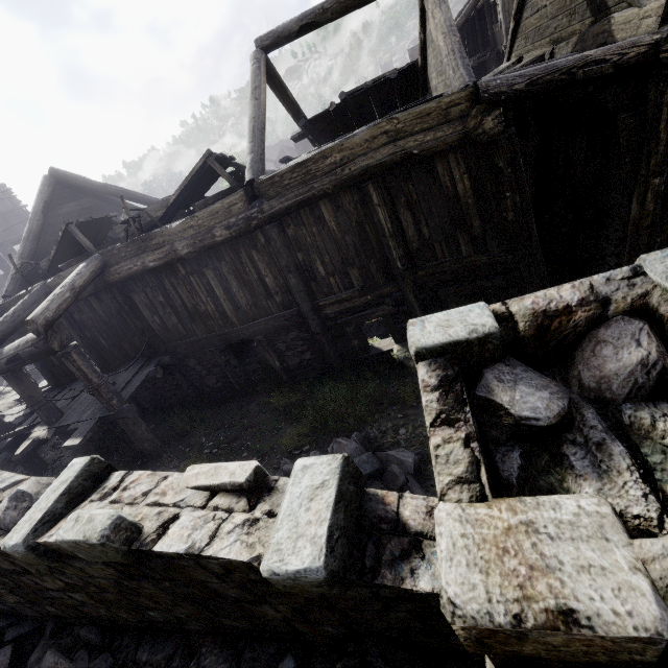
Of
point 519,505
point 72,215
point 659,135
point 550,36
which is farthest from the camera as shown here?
point 72,215

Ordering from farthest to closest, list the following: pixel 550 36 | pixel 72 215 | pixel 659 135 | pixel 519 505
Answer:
1. pixel 72 215
2. pixel 550 36
3. pixel 659 135
4. pixel 519 505

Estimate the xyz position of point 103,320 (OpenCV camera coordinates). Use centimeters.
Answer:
(-659, -37, 956)

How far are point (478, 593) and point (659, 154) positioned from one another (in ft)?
24.5

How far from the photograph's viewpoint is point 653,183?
18.5 ft

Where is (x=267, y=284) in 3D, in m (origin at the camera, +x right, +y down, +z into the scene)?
(-1.62, -1.21, 8.14)

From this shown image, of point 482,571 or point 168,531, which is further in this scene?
point 168,531

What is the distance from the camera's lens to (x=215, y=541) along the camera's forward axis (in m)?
2.28

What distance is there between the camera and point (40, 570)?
3.33 m

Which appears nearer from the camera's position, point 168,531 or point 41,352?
point 168,531

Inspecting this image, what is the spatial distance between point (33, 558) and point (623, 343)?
4439 mm

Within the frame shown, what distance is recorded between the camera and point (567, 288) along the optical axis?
5.77ft

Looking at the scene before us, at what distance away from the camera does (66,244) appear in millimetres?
9531

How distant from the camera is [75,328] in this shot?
9.84 metres

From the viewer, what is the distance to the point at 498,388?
1696mm

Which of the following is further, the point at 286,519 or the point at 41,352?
the point at 41,352

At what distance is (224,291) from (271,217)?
2.38 m

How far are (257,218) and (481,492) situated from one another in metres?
7.04

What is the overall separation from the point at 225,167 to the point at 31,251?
7789 millimetres

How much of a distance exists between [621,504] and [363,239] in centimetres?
648

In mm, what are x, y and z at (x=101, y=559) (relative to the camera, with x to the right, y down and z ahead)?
(-1721, 1674, 2475)

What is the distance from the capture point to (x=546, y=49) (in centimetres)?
864

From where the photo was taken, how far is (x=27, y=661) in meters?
4.38
